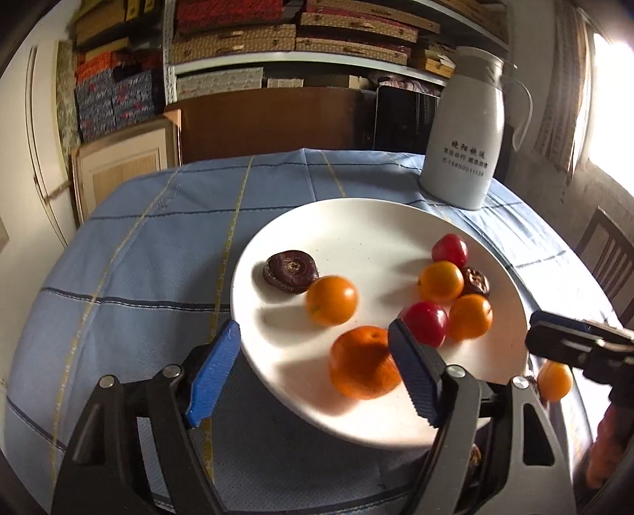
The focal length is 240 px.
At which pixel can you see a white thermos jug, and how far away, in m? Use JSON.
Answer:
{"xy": [467, 134], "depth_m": 0.296}

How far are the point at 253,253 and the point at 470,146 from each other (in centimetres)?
36.7

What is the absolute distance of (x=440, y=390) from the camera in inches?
2.53

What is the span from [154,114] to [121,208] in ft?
2.90

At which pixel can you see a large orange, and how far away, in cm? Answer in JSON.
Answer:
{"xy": [360, 363], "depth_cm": 11.5}

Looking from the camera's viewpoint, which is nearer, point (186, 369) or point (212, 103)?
point (186, 369)

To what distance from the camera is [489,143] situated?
0.29 meters

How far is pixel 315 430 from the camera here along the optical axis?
127 millimetres

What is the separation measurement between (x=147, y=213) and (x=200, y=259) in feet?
0.54

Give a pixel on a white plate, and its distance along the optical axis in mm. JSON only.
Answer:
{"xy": [357, 221], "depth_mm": 271}

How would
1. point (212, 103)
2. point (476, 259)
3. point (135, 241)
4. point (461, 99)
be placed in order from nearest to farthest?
point (476, 259) < point (135, 241) < point (461, 99) < point (212, 103)

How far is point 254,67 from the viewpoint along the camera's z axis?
2.662ft

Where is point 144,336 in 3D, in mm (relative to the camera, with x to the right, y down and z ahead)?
(-144, 65, 164)

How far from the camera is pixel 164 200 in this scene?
337 millimetres

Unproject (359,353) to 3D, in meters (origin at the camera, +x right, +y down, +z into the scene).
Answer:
(0.024, 0.048, 0.118)

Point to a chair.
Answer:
(606, 253)

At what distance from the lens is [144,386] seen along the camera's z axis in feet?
0.21

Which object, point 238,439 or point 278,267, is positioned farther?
point 278,267

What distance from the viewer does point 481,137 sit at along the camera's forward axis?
0.942 feet

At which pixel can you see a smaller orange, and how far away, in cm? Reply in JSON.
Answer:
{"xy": [332, 299], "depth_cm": 15.5}

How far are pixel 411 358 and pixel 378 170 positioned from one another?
0.43 m

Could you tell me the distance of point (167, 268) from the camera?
226 mm
